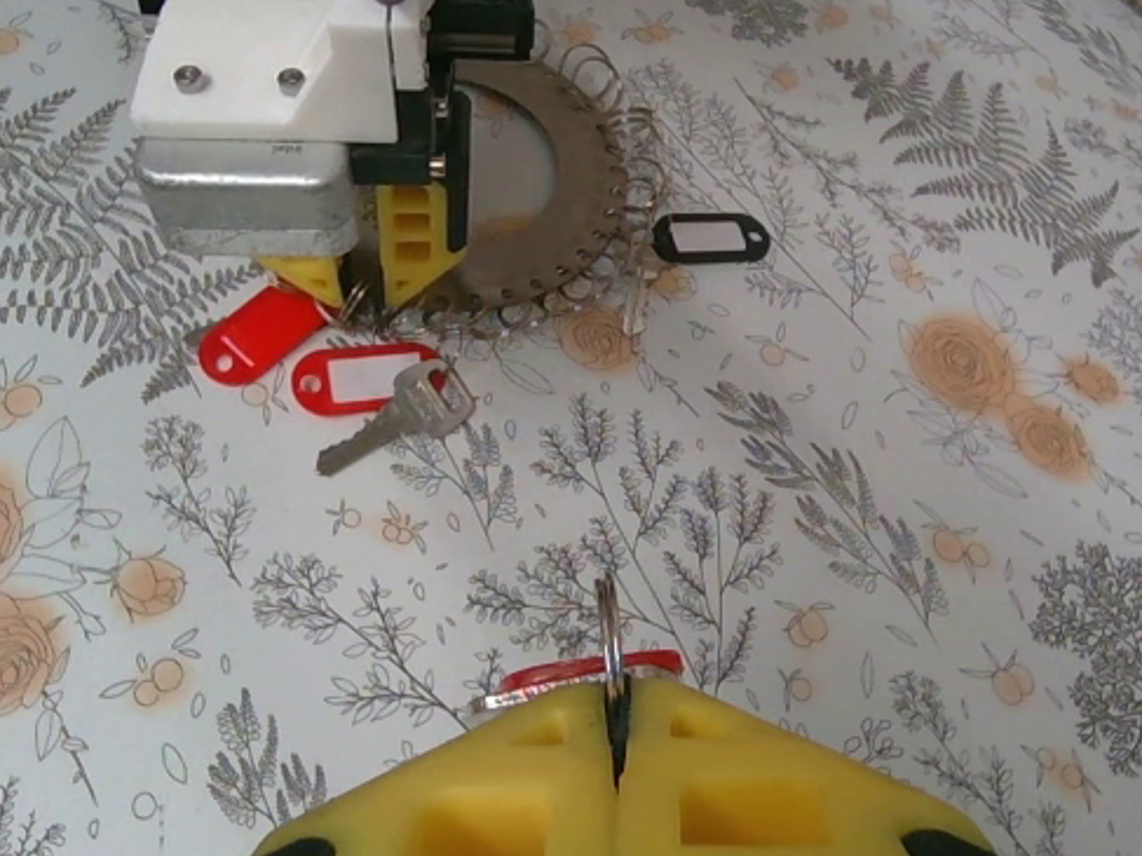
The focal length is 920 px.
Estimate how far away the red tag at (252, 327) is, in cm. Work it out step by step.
Actual span ~ 2.1 cm
Edges: (239, 310), (278, 359)
Apparent span = sqrt((278 - 239)**2 + (359 - 310)**2) = 63 px
Distance from the camera = focal length * actual span / apparent span = 920 * 2.1 / 63 = 30.7 cm
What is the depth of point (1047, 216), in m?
0.402
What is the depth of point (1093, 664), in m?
0.300
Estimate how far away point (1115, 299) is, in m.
0.385
